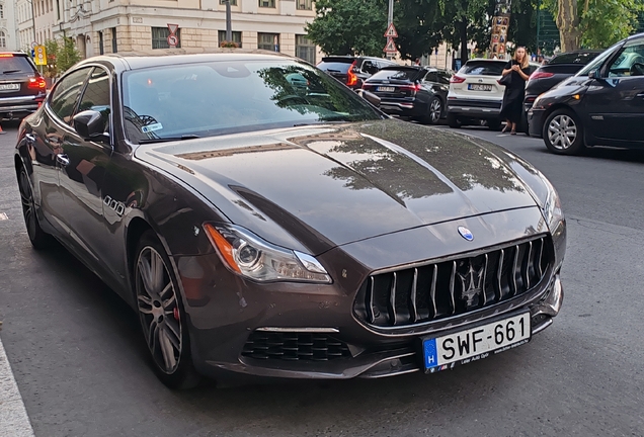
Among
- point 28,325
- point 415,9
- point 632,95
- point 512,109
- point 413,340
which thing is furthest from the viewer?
point 415,9

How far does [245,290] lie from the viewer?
2734 mm

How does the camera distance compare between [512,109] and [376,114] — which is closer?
[376,114]

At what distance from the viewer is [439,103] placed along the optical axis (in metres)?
18.5

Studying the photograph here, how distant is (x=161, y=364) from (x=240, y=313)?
2.39 ft

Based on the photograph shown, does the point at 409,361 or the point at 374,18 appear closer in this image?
the point at 409,361

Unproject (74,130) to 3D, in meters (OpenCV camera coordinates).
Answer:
(-1.47, -0.52, 4.48)

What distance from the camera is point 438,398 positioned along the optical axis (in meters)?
3.10

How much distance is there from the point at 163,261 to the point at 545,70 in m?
11.9

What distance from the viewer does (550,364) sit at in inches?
135

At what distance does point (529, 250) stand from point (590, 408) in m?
0.68

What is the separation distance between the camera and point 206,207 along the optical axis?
294 cm

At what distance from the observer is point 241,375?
2.84 meters

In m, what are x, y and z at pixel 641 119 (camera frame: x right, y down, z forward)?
(3.98, -1.23, 9.39)

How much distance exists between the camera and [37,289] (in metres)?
4.72

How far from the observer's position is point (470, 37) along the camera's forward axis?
32531mm

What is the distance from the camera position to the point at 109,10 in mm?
52500

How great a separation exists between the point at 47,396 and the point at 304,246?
4.49 feet

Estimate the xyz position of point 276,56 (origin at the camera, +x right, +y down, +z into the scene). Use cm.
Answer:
(-29, -106, 492)

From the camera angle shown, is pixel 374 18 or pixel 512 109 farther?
pixel 374 18

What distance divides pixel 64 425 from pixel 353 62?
18518mm

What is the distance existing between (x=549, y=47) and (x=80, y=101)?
25895 mm

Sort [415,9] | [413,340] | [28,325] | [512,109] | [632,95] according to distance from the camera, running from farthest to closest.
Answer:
[415,9], [512,109], [632,95], [28,325], [413,340]
